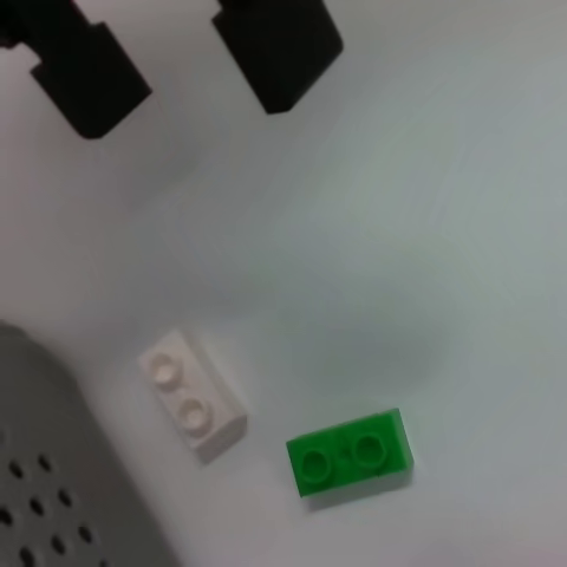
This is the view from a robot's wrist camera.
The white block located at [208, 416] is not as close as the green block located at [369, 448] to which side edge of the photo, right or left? right
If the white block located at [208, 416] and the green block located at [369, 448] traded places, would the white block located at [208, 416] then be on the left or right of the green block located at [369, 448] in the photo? right
